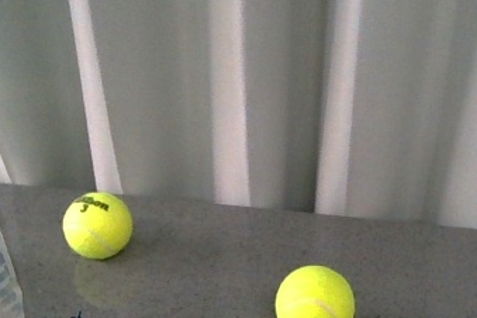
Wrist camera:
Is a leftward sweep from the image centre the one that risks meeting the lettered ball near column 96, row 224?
Yes

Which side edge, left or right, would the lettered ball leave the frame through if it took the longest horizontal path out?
Right

